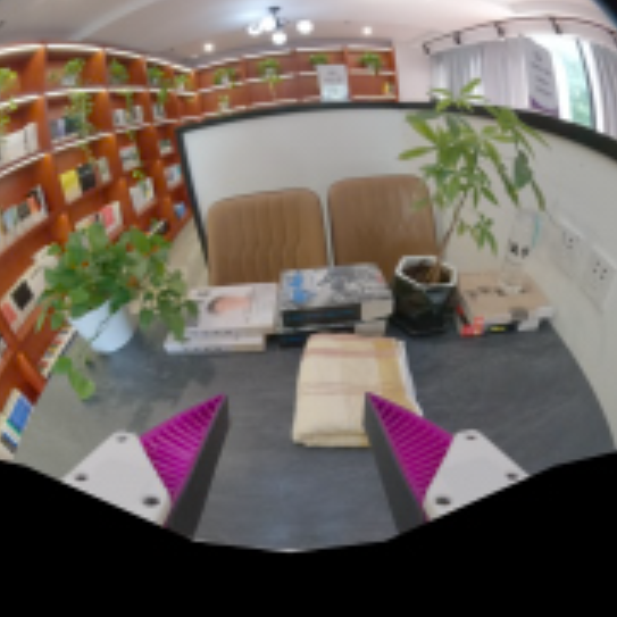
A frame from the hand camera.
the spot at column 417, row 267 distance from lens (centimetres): 58
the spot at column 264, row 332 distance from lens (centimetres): 57
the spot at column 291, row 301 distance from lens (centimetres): 54
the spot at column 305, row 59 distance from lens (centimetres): 336
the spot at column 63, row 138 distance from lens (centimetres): 125
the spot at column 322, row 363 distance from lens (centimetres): 48
